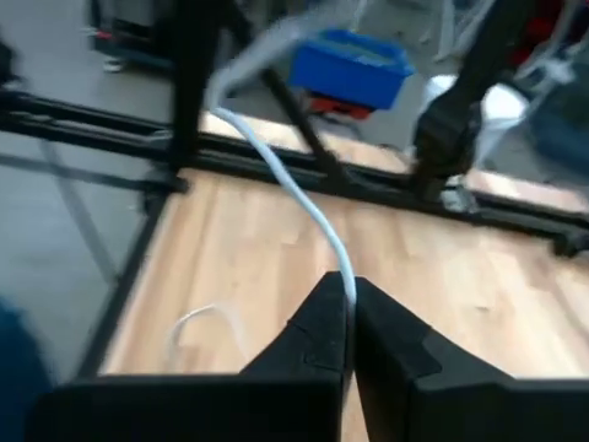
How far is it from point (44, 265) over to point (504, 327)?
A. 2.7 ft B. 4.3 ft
B
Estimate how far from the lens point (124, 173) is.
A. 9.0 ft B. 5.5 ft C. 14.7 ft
B
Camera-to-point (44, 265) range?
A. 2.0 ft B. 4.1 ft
B
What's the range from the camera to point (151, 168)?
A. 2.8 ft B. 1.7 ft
B
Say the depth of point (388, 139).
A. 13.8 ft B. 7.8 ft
B
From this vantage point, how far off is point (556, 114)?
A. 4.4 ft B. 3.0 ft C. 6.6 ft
C
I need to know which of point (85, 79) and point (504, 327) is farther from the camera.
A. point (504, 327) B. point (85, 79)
B
